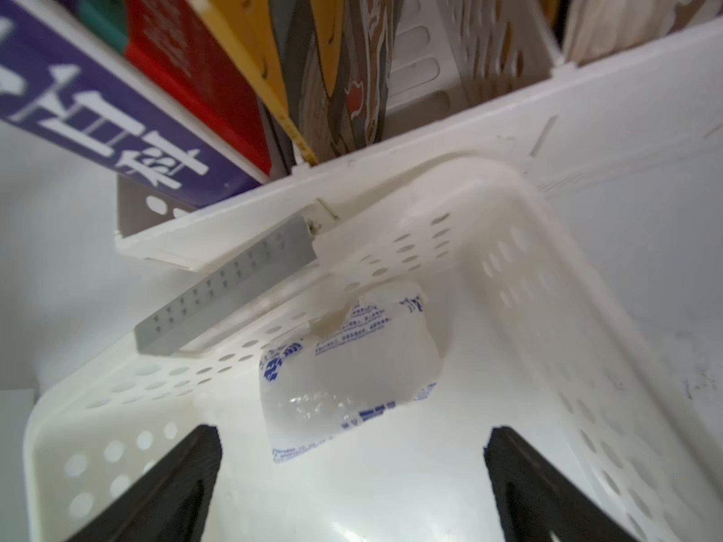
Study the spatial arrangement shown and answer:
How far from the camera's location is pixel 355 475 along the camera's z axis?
163mm

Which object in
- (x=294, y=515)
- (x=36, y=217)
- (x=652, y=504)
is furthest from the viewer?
(x=36, y=217)

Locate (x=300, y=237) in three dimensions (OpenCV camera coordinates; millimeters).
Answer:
(-22, -11, 107)

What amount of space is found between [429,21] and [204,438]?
0.240m

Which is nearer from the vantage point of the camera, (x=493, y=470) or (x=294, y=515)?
(x=493, y=470)

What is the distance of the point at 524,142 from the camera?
108 mm

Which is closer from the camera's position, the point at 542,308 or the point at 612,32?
the point at 612,32

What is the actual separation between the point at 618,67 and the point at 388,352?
0.368 feet

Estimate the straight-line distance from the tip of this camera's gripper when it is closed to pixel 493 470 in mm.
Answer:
45

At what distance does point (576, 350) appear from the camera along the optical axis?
0.341 feet

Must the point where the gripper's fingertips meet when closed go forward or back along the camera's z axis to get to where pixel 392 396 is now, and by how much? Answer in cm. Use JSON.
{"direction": "forward", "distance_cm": 3.2}

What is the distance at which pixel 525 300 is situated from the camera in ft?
0.409

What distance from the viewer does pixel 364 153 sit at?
0.321ft

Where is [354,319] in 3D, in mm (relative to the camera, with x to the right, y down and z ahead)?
(-3, 20, 138)

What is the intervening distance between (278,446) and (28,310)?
26.8 centimetres

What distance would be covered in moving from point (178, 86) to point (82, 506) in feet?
0.518

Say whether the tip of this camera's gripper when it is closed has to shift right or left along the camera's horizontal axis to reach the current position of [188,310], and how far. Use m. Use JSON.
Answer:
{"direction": "left", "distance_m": 0.063}

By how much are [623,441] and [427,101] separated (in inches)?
6.99

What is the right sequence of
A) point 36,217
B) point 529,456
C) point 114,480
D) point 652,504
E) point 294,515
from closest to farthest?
point 529,456, point 652,504, point 114,480, point 294,515, point 36,217

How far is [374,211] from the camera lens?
10.0 cm

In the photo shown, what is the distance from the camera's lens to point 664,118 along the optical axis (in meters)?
0.115

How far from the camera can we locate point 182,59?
7.4 centimetres

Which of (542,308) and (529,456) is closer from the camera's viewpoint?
(529,456)

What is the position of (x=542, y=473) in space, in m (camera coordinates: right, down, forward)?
(0.043, 0.045, 0.074)

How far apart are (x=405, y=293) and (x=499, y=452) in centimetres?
6.9

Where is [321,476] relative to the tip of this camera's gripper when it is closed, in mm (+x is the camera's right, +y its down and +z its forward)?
(-18, 55, 72)

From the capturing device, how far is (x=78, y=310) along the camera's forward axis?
0.229 meters
